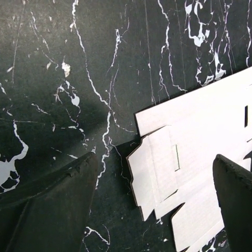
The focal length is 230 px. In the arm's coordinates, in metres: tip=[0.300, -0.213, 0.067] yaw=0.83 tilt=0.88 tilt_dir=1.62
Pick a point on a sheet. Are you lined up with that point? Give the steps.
Sheet: pixel (202, 132)
Where the gripper would land if lowered straight down: (114, 135)
Error right in the image ~ 0.108 m
Error up in the image ~ -0.018 m
Image right, in the arm's axes = (cos(yaw), sin(yaw)) = (cos(0.83), sin(0.83)) = (0.675, 0.738)
Image up, in the arm's axes = (-sin(yaw), cos(yaw)) = (-0.738, 0.675)
Move = error right * image right + error up * image up = 0.108 * (0.675, 0.738) + (-0.018) * (-0.738, 0.675) = (0.086, 0.068) m
Target = tip + move = (0.300, -0.213) + (0.086, 0.068) = (0.386, -0.145) m
Length of the move = sqrt(0.086**2 + 0.068**2) = 0.110 m
Lined up (within 0.02 m)? 0.110 >= 0.02, so no
